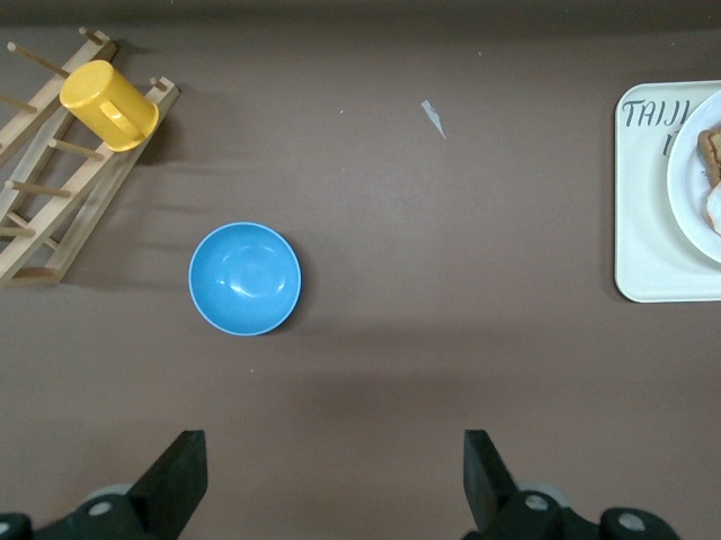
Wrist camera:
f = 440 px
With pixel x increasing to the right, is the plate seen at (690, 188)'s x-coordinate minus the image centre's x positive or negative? positive
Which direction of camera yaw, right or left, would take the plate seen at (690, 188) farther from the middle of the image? left
